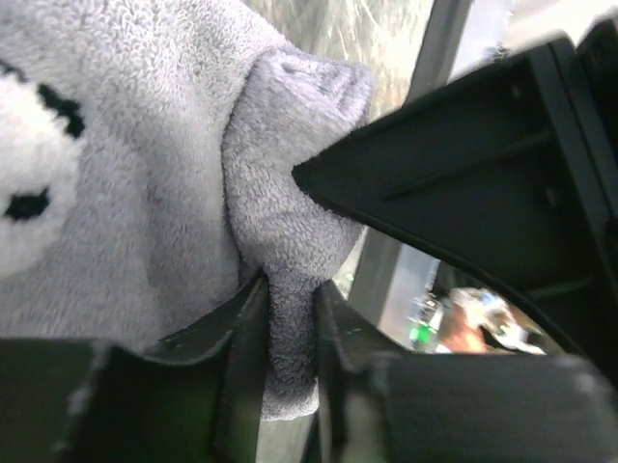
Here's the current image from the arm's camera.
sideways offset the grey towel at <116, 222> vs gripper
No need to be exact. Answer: About 0.04 meters left.
